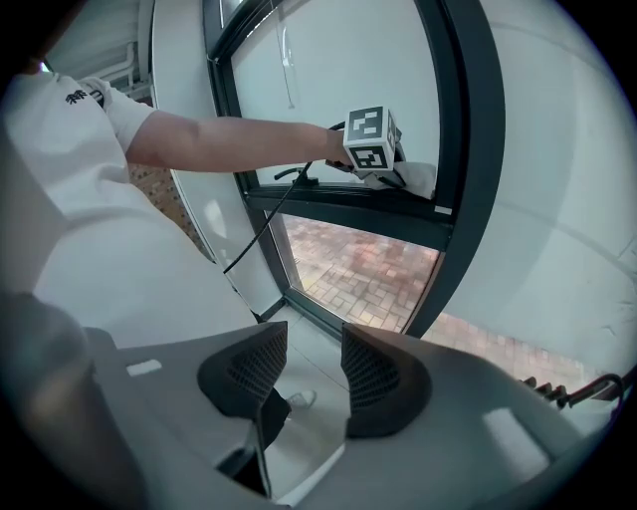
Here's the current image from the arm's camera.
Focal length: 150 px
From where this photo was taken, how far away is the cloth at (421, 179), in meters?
0.244
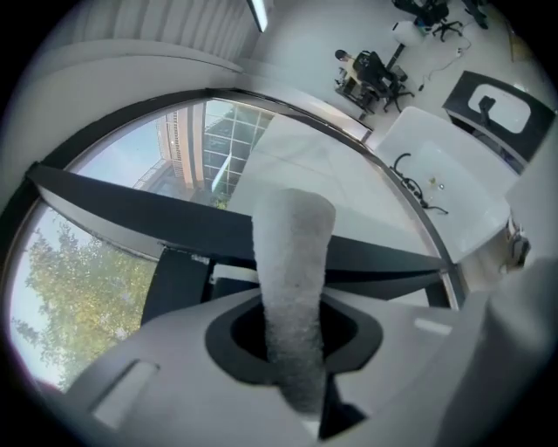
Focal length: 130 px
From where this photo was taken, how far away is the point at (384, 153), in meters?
1.139
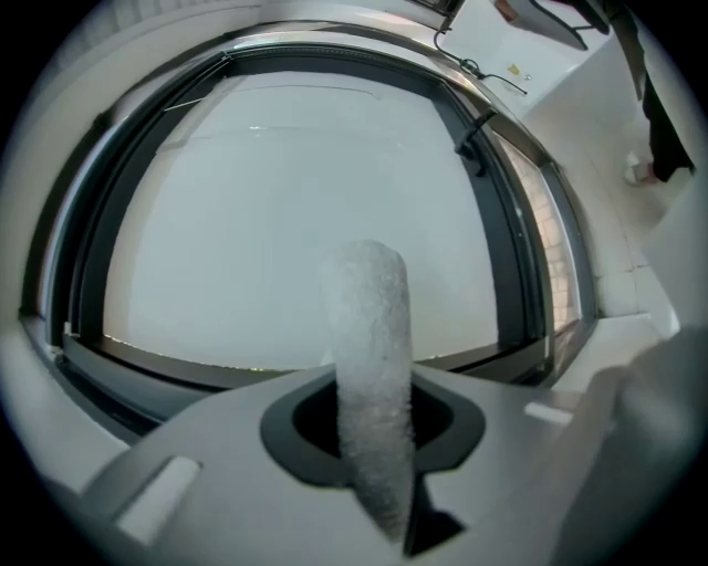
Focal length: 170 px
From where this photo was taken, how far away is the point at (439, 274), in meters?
0.210
